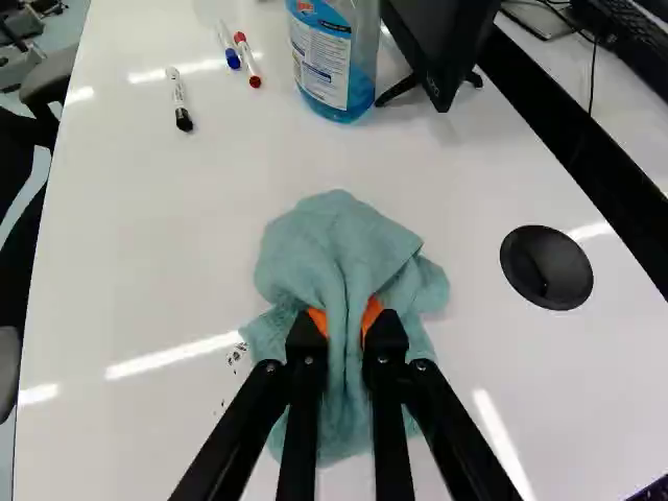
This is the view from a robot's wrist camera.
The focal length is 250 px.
Operator: What's the z-distance of the blue-filled spray bottle from the camera (mm)? Format: JSON
Robot: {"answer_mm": 257}
Operator: Give the depth of the spot at pixel (303,148) relative to the camera. [mm] Format: JSON
Robot: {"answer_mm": 308}
Operator: How far is the round black grommet from me, looking through this camera (mm)? Format: JSON
Robot: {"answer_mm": 245}
Operator: Is a black screen in the frame? Format: JSON
Robot: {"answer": true}
Operator: Any towel in view? Format: JSON
Robot: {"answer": true}
